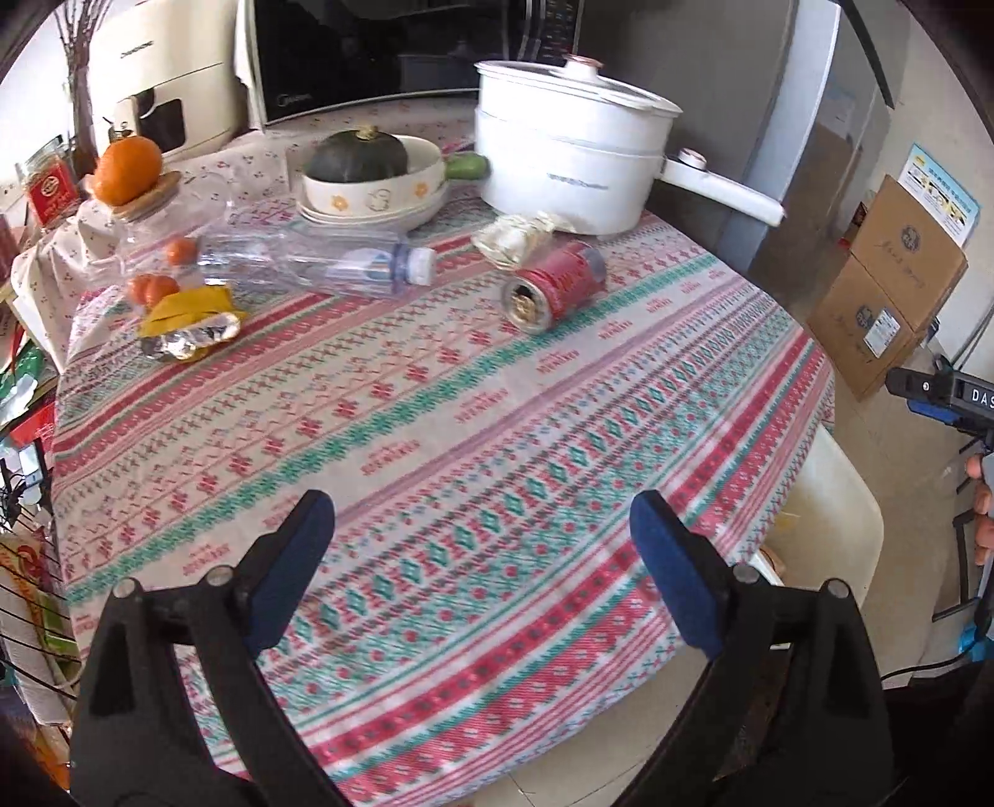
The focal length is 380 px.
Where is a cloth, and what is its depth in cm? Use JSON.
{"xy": [481, 606], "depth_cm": 18.1}
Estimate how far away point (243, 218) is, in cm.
36.9
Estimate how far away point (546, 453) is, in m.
0.24
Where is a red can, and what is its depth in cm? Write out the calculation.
Location: (543, 292)
Edge pixels: (538, 263), (572, 311)
Size in the image = sqrt((572 - 538)^2 + (311 - 263)^2) = 59 px
Real size ≈ 4.5 cm
Distance = focal length * real size / size in the image = 380 * 4.5 / 59 = 29.0 cm
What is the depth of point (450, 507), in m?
0.21
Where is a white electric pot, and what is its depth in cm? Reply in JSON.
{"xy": [571, 141], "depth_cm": 29.9}
